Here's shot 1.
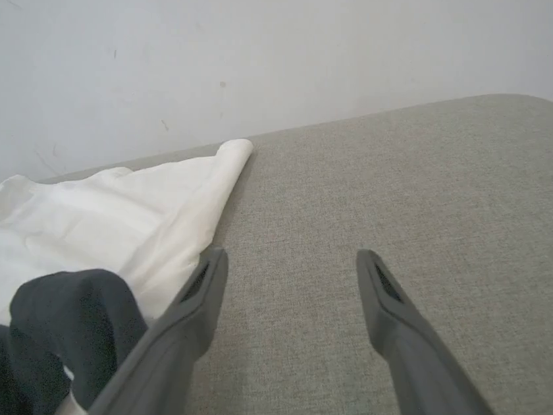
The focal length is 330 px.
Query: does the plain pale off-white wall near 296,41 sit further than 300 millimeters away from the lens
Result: yes
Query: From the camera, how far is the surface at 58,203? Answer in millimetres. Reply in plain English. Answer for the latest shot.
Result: The distance between the camera and the surface at 58,203 comes out to 369 millimeters.
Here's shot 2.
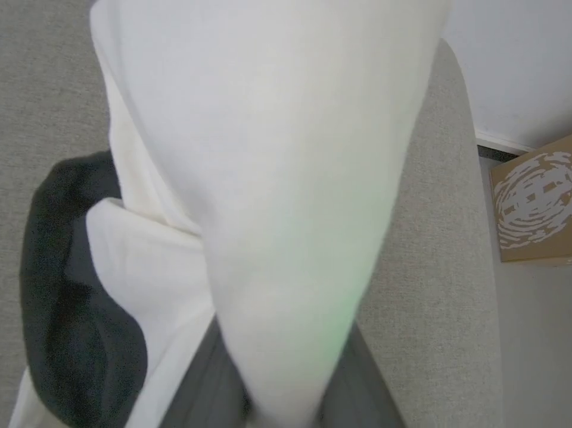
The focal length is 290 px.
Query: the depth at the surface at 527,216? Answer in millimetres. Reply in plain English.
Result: The depth of the surface at 527,216 is 619 millimeters.
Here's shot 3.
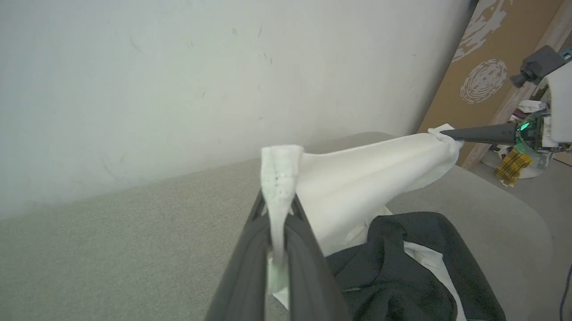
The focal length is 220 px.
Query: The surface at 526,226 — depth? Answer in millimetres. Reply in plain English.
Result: Relative to the camera, the surface at 526,226 sits at a depth of 403 millimeters.
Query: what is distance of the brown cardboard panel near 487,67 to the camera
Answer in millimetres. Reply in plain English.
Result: Measured from the camera, the brown cardboard panel near 487,67 is 806 millimeters away.
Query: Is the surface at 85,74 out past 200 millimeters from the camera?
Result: yes
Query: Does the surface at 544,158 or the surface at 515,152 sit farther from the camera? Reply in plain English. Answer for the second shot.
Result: Depth comparison of the surface at 544,158 and the surface at 515,152: the farther is the surface at 515,152.
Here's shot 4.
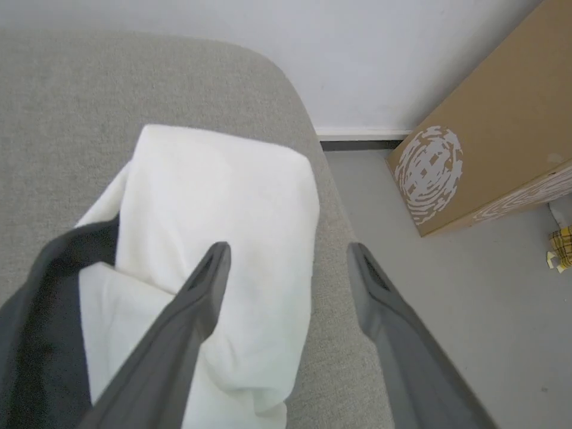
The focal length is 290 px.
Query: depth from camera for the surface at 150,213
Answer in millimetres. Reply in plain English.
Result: The surface at 150,213 is at a depth of 144 millimeters.
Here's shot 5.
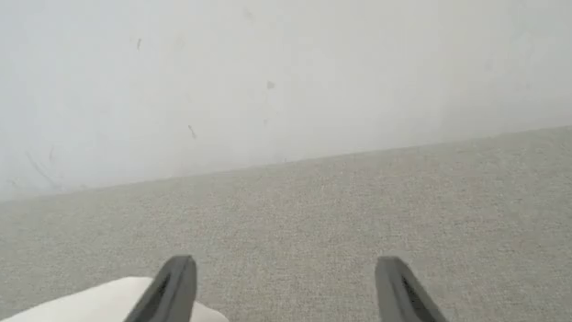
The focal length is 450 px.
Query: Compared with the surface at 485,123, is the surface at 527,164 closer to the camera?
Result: yes
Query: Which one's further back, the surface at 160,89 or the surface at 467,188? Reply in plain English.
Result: Comparing how far the surface at 160,89 and the surface at 467,188 are from the camera, the farther is the surface at 160,89.
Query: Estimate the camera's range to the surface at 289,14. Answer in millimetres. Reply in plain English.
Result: Looking through the camera, the surface at 289,14 is about 556 millimeters away.
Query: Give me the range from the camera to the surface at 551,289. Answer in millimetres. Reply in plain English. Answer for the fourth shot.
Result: Along the camera's viewing axis, the surface at 551,289 is 764 millimeters out.
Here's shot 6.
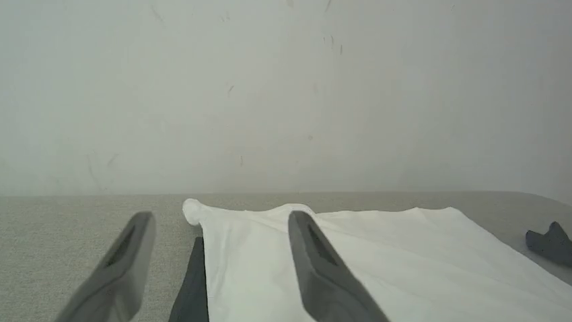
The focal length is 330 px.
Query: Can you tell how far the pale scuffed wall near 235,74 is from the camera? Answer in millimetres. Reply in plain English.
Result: The pale scuffed wall near 235,74 appears at a camera distance of 536 millimeters.
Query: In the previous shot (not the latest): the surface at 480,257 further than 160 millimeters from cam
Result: yes
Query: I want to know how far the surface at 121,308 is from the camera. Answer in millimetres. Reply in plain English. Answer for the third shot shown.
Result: The depth of the surface at 121,308 is 227 millimeters.
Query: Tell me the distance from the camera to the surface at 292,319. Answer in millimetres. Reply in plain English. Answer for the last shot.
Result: Judging by eye, the surface at 292,319 is 230 millimeters from the camera.
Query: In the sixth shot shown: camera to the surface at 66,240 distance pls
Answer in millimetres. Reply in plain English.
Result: The surface at 66,240 appears at a camera distance of 292 millimeters.
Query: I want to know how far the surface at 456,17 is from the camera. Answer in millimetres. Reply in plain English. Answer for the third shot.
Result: The depth of the surface at 456,17 is 869 millimeters.
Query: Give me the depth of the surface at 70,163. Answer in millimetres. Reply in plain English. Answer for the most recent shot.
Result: The distance between the lens and the surface at 70,163 is 507 millimeters.
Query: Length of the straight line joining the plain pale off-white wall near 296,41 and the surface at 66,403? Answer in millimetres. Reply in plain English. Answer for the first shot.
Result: The actual distance between the plain pale off-white wall near 296,41 and the surface at 66,403 is close to 522 millimeters.
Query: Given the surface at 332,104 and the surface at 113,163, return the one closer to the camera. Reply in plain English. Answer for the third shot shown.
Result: Of the surface at 332,104 and the surface at 113,163, nearest the camera position is the surface at 113,163.
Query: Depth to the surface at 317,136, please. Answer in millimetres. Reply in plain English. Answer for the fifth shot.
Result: Judging by eye, the surface at 317,136 is 637 millimeters from the camera.
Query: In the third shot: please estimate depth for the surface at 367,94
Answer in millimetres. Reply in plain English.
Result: From where the picture was taken, the surface at 367,94 is about 820 millimeters away.
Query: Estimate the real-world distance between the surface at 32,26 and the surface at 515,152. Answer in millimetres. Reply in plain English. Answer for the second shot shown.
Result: The surface at 32,26 and the surface at 515,152 sit about 888 millimeters from each other.
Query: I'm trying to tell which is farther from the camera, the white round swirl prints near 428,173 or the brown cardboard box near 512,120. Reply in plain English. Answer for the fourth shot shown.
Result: Between the white round swirl prints near 428,173 and the brown cardboard box near 512,120, the object deeper in the scene is the white round swirl prints.
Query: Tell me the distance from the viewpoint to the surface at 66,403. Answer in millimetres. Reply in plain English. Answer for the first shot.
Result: The image puts the surface at 66,403 at a depth of 174 millimeters.
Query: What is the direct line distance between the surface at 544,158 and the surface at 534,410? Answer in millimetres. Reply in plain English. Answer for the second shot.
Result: Between the surface at 544,158 and the surface at 534,410, the distance is 538 millimeters.
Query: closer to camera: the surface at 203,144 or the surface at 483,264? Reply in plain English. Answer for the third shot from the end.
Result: From the camera's viewpoint, the closer of the surface at 203,144 and the surface at 483,264 is the surface at 203,144.
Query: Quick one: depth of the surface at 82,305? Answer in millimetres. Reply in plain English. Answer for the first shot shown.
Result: The camera is separated from the surface at 82,305 by 139 millimeters.
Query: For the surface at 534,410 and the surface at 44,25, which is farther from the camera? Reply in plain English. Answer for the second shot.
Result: As for the surface at 534,410 and the surface at 44,25, the farther away is the surface at 534,410.
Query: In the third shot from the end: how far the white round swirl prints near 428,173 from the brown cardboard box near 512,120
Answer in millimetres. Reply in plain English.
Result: The white round swirl prints near 428,173 and the brown cardboard box near 512,120 sit about 199 millimeters from each other.
